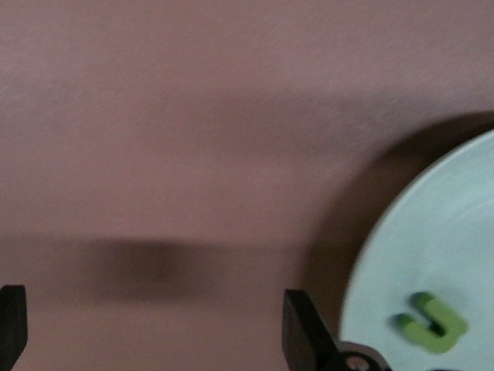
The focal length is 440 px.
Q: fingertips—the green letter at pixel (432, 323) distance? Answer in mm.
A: 139 millimetres.
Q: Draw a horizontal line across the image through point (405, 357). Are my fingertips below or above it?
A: Above.
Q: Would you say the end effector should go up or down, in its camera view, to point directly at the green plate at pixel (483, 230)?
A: Up.
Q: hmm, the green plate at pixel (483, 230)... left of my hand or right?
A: Right.
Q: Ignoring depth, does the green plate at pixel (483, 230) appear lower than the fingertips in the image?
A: No.
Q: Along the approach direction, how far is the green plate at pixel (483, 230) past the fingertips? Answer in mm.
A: 44 millimetres.
